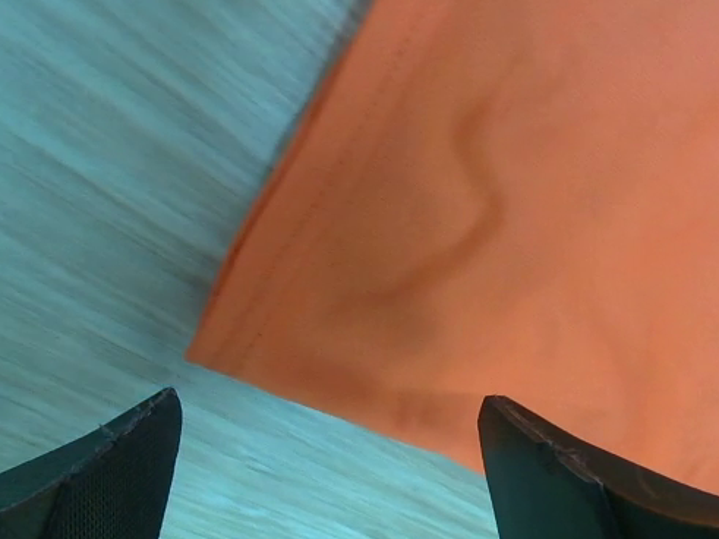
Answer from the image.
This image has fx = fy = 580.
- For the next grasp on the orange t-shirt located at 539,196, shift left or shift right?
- Aligning the TCP with the orange t-shirt located at 539,196 requires a shift to the right.
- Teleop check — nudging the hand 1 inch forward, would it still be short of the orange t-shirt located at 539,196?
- Yes.
